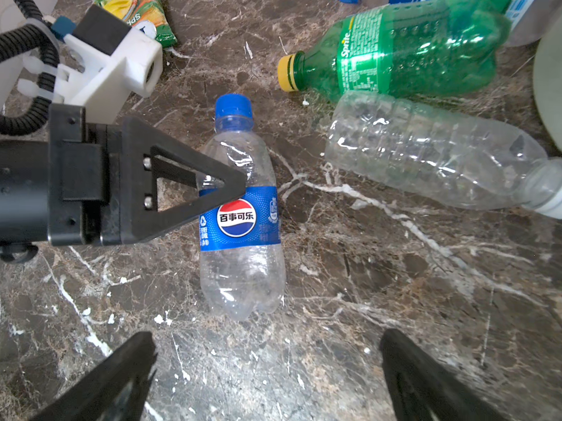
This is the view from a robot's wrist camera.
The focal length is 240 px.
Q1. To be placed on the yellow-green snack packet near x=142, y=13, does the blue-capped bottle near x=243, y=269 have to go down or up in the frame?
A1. Up.

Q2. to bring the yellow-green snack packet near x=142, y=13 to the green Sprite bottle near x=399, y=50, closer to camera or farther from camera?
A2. Closer.

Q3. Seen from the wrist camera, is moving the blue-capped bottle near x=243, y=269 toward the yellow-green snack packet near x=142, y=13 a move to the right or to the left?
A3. Left.

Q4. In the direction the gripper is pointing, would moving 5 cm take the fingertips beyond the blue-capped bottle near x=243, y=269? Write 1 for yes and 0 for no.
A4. 0

